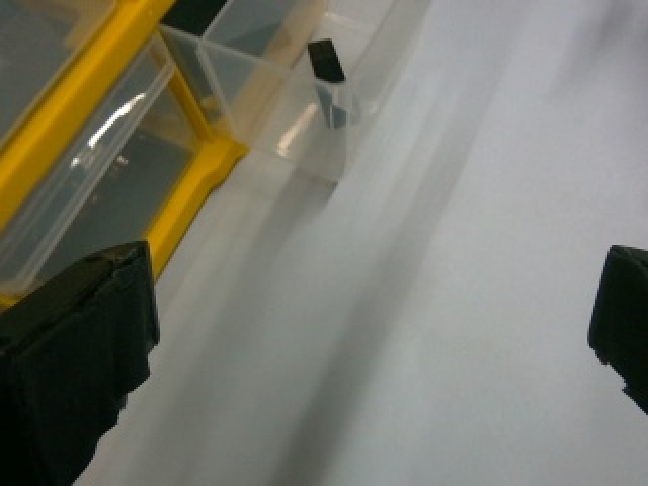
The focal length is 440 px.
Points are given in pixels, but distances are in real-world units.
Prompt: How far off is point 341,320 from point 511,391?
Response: Best guess: 9.3cm.

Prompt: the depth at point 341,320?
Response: The camera is 23.8cm from point 341,320.

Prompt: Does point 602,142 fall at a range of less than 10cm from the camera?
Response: No.

